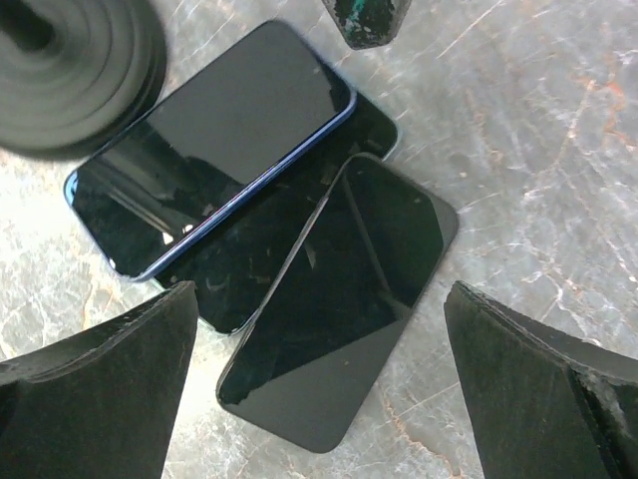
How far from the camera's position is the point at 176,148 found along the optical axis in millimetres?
221

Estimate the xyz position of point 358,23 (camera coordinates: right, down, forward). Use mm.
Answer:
(10, -53, 105)

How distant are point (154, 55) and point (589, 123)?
0.245 meters

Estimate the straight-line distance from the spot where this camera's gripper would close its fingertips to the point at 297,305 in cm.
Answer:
7.7

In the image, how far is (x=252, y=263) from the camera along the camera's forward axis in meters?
0.225

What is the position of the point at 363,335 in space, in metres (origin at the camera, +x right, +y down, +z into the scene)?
(0.023, 0.051, 0.226)

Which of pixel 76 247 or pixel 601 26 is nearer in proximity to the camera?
pixel 76 247

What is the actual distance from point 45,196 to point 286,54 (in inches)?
5.76

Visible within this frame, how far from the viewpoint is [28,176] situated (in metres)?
0.226

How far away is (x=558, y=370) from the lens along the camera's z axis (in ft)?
0.252

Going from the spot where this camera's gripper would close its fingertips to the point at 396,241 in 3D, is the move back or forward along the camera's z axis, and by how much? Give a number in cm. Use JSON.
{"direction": "forward", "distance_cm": 7.8}

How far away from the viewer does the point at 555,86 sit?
24.5 cm

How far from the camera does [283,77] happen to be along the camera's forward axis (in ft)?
0.741

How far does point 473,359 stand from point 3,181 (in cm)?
24.1

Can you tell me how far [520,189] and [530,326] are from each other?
16.3cm

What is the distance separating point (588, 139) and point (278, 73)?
180 mm

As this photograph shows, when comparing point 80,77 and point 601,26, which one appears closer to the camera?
point 80,77

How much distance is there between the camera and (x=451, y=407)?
0.232 m

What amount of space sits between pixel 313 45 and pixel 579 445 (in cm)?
22.4

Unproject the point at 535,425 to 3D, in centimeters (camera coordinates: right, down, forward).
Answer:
(4.4, 3.7, 8.5)

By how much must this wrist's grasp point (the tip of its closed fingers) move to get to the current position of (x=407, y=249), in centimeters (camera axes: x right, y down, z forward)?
(4.6, -1.2, 7.8)

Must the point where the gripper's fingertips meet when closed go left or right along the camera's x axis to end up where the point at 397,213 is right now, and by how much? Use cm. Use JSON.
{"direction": "right", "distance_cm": 4.1}

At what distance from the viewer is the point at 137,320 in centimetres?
10.6

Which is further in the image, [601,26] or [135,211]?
[601,26]

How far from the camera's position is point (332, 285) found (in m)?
0.226
